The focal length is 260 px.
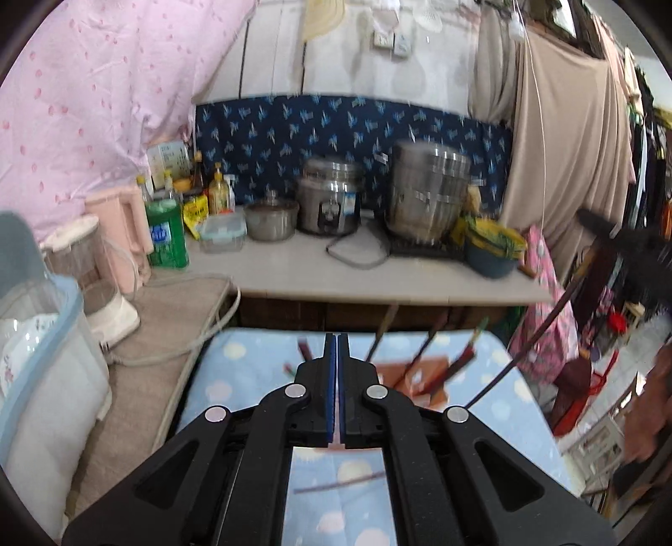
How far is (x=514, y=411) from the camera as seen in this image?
0.369m

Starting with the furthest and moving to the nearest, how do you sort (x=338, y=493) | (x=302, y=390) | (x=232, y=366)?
(x=232, y=366) > (x=338, y=493) > (x=302, y=390)

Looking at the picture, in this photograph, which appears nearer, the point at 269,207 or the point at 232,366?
the point at 232,366

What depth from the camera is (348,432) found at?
0.217ft

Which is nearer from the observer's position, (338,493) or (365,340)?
(338,493)

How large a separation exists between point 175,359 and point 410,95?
129.6 cm

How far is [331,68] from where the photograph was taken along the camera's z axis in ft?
2.908

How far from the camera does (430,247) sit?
825 millimetres

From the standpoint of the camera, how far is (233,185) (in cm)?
108.5

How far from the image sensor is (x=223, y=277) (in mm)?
589

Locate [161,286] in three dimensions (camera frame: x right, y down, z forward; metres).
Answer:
(-0.430, 0.034, 0.526)

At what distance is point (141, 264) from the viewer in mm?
505

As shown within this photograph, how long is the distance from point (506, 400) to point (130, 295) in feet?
2.862

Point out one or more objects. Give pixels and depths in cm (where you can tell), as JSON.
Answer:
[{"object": "held chopstick", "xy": [537, 334]}, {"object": "blue dotted cloth", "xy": [252, 378], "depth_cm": 43.0}, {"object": "basket", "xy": [420, 374], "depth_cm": 34.1}]

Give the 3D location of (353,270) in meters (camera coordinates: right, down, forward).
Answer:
(0.048, -0.006, 0.732)

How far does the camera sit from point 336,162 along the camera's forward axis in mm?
795

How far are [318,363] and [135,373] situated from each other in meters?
0.421

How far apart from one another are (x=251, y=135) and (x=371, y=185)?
573 millimetres
